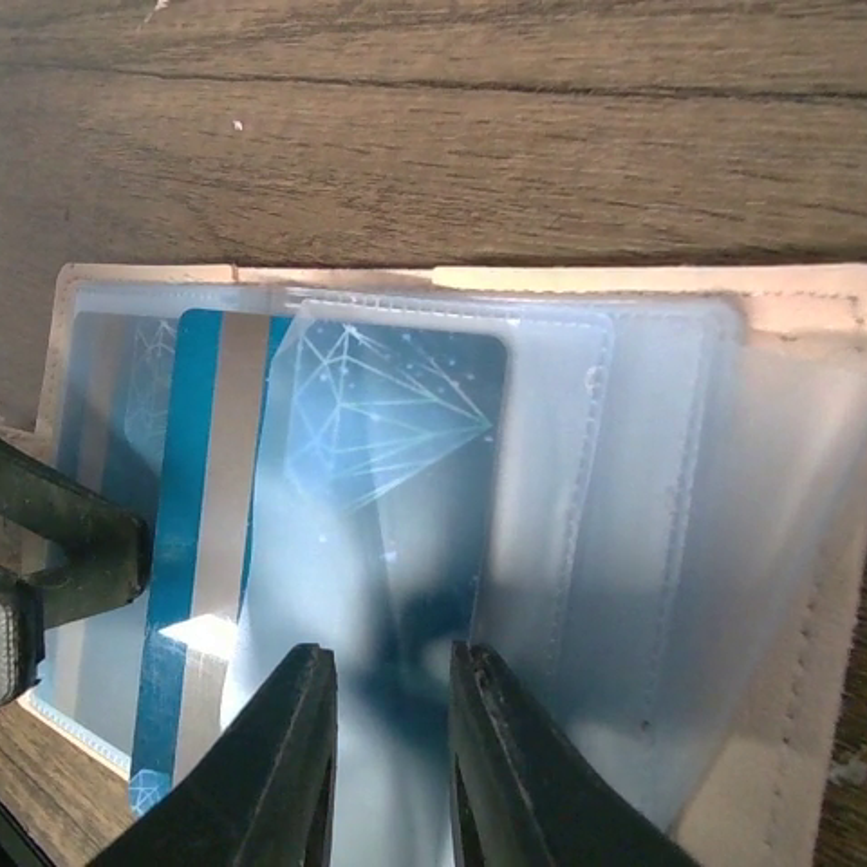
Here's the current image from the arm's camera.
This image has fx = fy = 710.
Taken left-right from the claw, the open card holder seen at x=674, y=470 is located 34 mm right.
